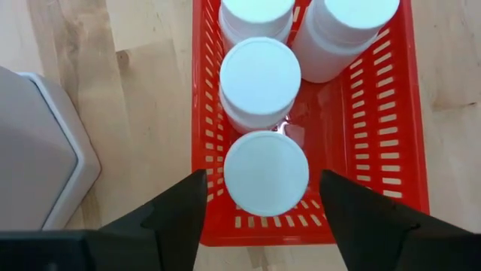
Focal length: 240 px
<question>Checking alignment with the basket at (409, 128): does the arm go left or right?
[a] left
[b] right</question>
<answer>[b] right</answer>
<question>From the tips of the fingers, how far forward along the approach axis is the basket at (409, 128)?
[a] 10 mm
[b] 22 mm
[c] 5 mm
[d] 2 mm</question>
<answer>[b] 22 mm</answer>
